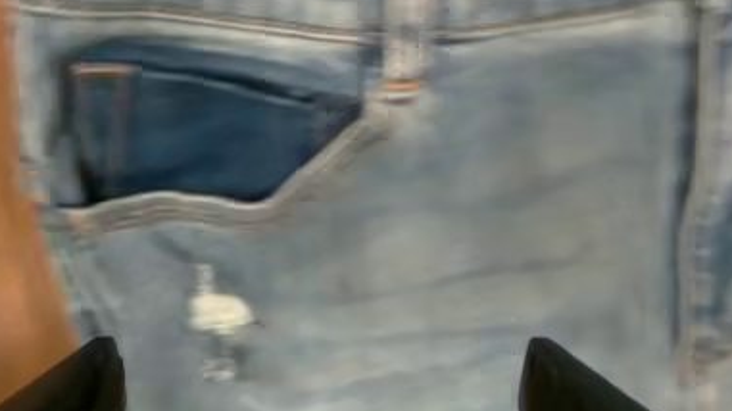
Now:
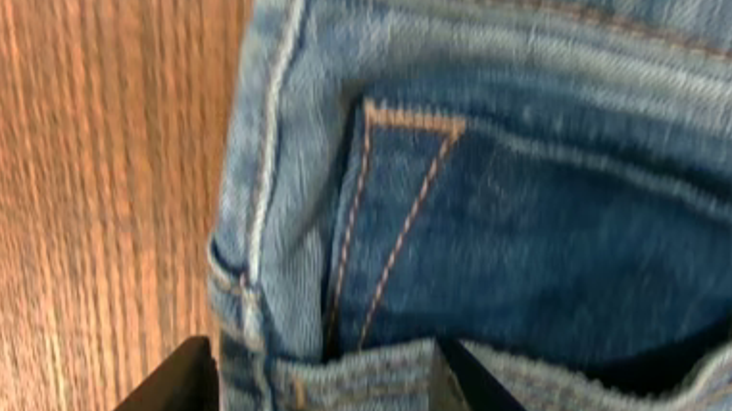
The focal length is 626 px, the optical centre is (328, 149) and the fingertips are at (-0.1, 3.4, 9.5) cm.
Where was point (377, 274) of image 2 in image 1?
[112, 156]
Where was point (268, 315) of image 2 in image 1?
[48, 183]
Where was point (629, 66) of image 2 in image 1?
[199, 29]
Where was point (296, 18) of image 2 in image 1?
[23, 27]
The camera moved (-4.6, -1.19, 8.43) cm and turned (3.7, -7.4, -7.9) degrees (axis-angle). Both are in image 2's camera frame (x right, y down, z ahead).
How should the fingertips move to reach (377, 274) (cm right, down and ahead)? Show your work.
Match in image 1: (112, 156)
Lens distortion: small
Corrected for the turn = (112, 156) rotated by (-3.7, 7.4, 7.9) degrees = (197, 172)
Disparity in x = 197 - 377 = -180 px
Pixels from centre = 197 - 328 = -131 px
Depth = (focal length * move right - pixels from centre * move ahead) / disparity = (626 * (-4.6) - (-131) * 8.43) / (-180) = (-2879.6 - (-1104.33)) / (-180) = -1775.27 / (-180) = 9.9 cm
Right of the camera = (x - centre x) * depth / focal length = (377 - 328) * 9.9 / 626 = 0.8 cm
Down from the camera = (y - centre y) * depth / focal length = (274 - 149) * 9.9 / 626 = 2.0 cm
Offset = (right, down, depth) - fingertips = (0.8, 2.0, 9.9) - (-0.1, 3.4, 9.5) = (0.9, -1.4, 0.4) cm
Between the fingers? maybe
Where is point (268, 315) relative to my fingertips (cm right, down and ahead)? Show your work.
Match in image 1: (48, 183)
Lens distortion: small
Corrected for the turn = (48, 183) rotated by (-3.7, 7.4, 7.9) degrees = (135, 189)
Disparity in x = 135 - 268 = -133 px
Pixels from centre = 135 - 328 = -193 px
Depth = (focal length * move right - pixels from centre * move ahead) / disparity = (626 * (-4.6) - (-193) * 8.43) / (-133) = (-2879.6 - (-1626.99)) / (-133) = -1252.61 / (-133) = 9.4 cm
Right of the camera = (x - centre x) * depth / focal length = (268 - 328) * 9.4 / 626 = -0.9 cm
Down from the camera = (y - centre y) * depth / focal length = (315 - 149) * 9.4 / 626 = 2.5 cm
Offset = (right, down, depth) - fingertips = (-0.9, 2.5, 9.4) - (-0.1, 3.4, 9.5) = (-0.8, -0.9, -0.1) cm
Between the fingers? yes
